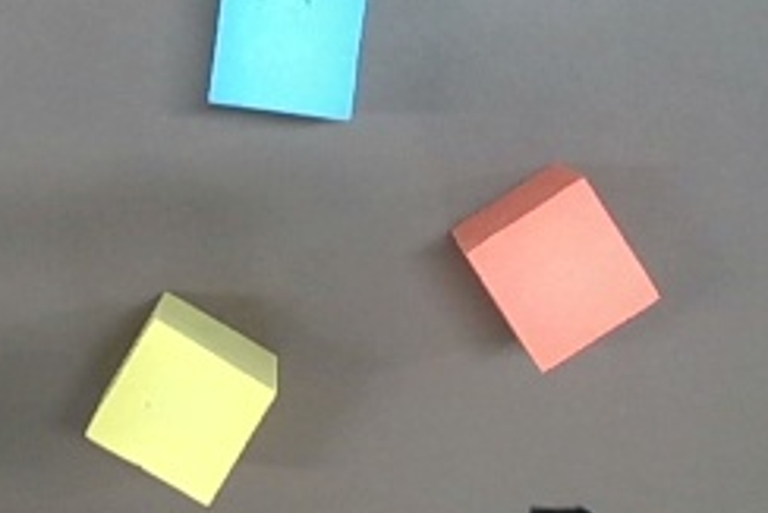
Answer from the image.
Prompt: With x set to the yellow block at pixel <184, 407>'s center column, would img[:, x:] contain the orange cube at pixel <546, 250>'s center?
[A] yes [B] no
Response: [A]

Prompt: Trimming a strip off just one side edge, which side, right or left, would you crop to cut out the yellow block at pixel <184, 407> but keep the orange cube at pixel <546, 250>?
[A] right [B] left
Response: [B]

